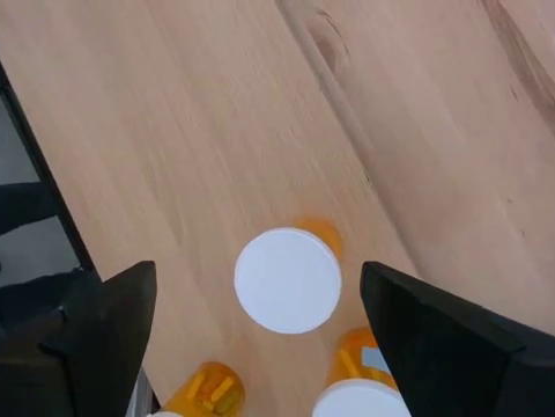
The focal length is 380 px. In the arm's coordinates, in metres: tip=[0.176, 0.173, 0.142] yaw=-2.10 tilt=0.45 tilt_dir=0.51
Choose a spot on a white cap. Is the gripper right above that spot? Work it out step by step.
White cap: at (288, 268)
Spot straight below the gripper: (298, 242)
Gap right in the picture ≈ -0.004 m
Gap up in the picture ≈ -0.011 m
Picture right, in the arm's axes = (cos(yaw), sin(yaw)) = (cos(-2.10), sin(-2.10)) = (-0.505, -0.863)
Picture up, in the arm's axes = (-sin(yaw), cos(yaw)) = (0.863, -0.505)
Move = gap right × picture right + gap up × picture up = -0.004 × (-0.505, -0.863) + (-0.011) × (0.863, -0.505) = (-0.007, 0.009) m
Goal = tip + move = (0.176, 0.173) + (-0.007, 0.009) = (0.169, 0.182) m
Length of the move = √((-0.007)² + 0.009²) = 0.011 m
Lined up (within 0.02 m)? 0.011 < 0.02, so yes
